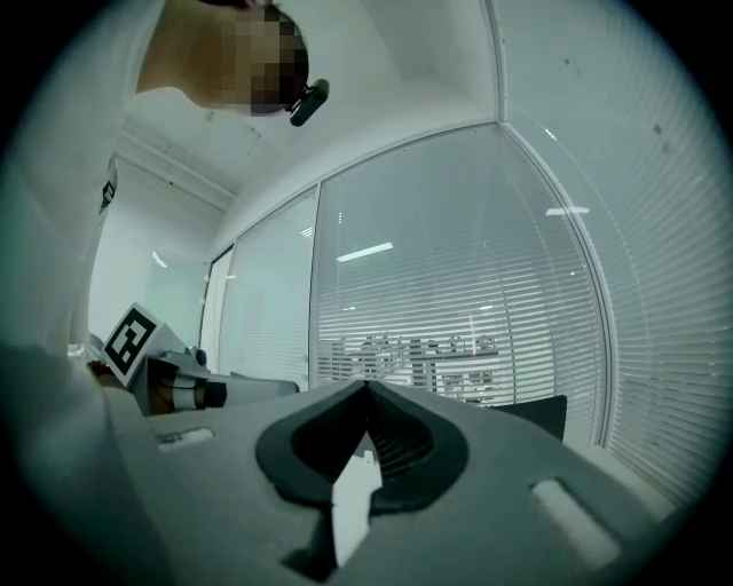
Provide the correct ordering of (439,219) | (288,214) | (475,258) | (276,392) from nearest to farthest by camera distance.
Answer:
(276,392) < (475,258) < (439,219) < (288,214)

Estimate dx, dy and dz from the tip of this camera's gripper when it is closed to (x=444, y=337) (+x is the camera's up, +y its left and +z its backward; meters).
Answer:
(-0.087, -0.265, -0.443)

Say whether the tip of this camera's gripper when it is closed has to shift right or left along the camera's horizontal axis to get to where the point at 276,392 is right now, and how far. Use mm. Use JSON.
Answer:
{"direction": "left", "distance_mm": 68}

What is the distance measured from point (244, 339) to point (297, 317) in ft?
1.897

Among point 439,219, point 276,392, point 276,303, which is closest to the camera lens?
point 276,392

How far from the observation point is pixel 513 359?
0.432 metres

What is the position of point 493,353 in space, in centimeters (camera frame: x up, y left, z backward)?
(-18.3, -39.7, -46.8)

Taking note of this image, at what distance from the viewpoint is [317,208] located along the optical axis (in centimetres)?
96.0

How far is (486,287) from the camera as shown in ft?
1.706

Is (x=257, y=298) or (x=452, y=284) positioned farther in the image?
(x=257, y=298)

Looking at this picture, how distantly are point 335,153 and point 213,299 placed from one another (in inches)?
73.93

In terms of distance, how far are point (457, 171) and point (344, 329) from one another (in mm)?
887

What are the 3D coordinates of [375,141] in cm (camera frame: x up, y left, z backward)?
(100.2, -4.2, -89.8)

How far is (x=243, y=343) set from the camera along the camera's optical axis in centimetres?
104.6

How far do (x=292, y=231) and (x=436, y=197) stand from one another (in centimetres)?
87.7

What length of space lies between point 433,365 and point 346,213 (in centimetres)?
82.2

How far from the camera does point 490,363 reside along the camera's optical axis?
0.463 metres

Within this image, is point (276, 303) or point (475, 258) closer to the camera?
point (475, 258)

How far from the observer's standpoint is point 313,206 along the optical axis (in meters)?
1.000

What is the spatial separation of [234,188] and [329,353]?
105.86 inches

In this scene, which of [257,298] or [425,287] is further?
[257,298]

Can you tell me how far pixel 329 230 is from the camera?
2.918ft

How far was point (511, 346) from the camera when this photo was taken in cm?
44.5

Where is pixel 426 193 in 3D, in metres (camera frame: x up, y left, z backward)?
(0.458, -0.260, -0.689)

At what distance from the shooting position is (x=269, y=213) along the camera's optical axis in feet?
3.996

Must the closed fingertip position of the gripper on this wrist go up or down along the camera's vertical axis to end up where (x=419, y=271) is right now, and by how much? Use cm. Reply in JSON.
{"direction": "up", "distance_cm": 14.4}

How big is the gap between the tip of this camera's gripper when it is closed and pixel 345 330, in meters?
0.628
